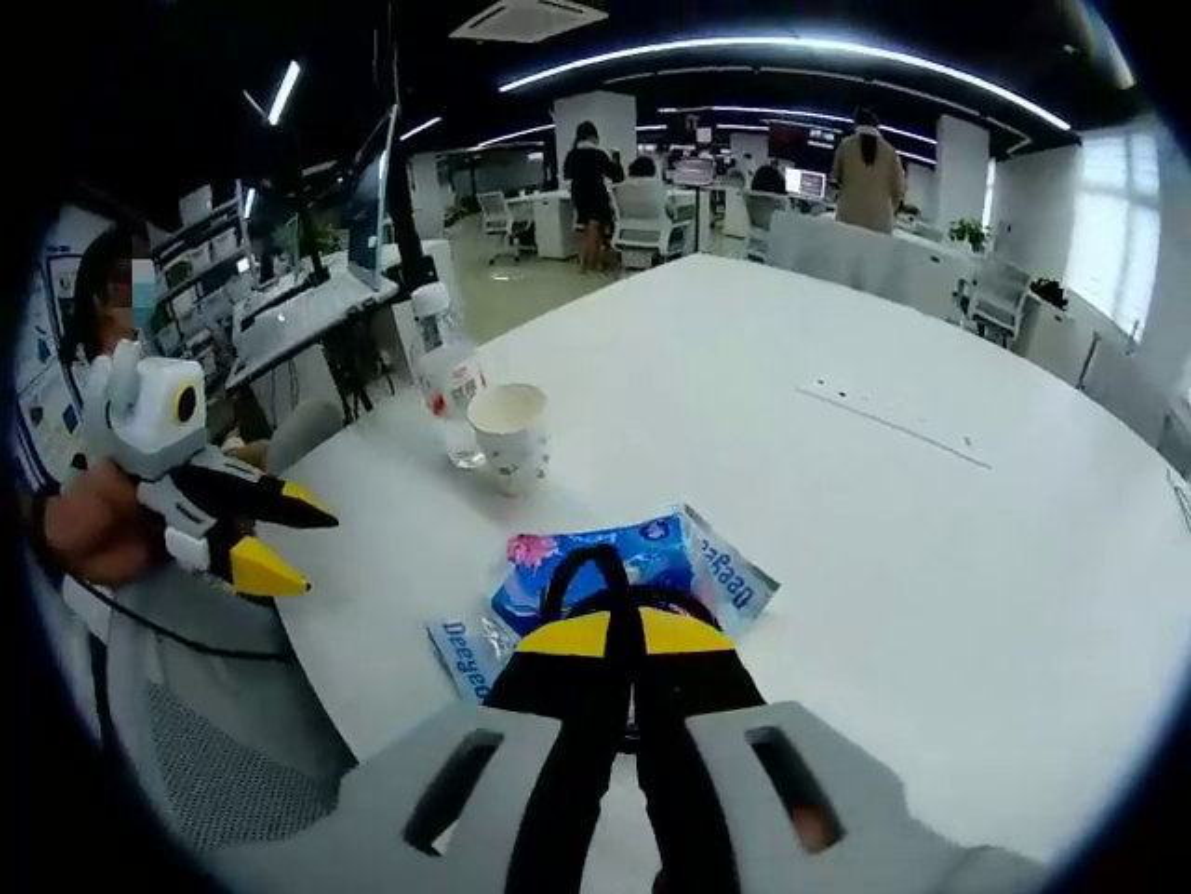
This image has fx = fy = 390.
In this picture, the bottle is positioned, with respect to the blue packet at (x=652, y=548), to the left.
Relative to the cup at (x=507, y=414), the blue packet at (x=652, y=548) is, in the camera's directions, 0.116m right, 0.089m down and 0.094m back.
Toward the bottle, the blue packet must move in the image in this vertical direction: up.
